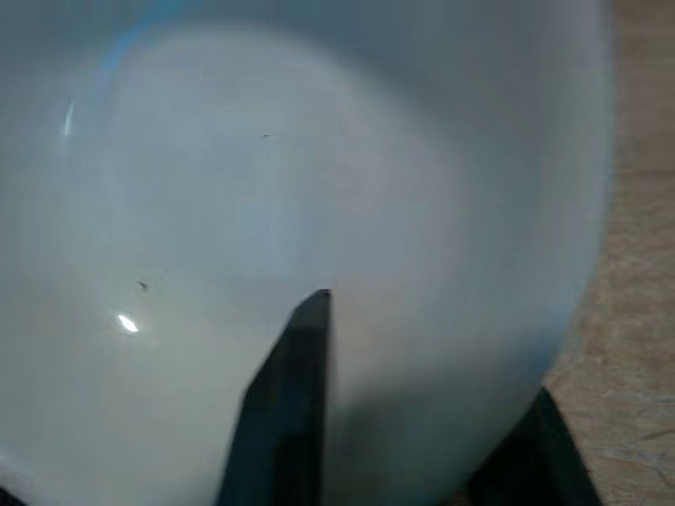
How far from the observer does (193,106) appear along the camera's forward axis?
4.46 inches

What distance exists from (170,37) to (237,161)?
0.036m

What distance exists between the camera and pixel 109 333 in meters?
0.119

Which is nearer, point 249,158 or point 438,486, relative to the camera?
point 438,486

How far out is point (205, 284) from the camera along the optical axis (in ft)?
0.381

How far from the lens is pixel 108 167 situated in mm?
117

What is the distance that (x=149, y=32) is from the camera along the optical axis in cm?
11.0

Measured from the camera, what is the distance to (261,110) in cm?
11.1

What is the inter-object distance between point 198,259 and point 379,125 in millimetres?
59

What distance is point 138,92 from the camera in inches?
4.46

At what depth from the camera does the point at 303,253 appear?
0.110 metres

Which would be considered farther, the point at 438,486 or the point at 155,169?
the point at 155,169

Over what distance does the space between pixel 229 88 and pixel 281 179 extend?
2.8 centimetres

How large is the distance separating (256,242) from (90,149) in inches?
2.06

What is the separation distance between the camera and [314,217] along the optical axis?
0.357ft

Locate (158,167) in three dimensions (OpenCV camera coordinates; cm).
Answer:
(-4.8, -2.3, 11.6)

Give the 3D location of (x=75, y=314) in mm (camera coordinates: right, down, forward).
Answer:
(-73, 17, 119)

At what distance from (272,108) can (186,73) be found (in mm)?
25

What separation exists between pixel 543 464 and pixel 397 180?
6.2 centimetres

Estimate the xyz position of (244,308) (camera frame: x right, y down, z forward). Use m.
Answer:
(-0.025, 0.015, 0.114)

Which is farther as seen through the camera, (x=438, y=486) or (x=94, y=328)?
(x=94, y=328)
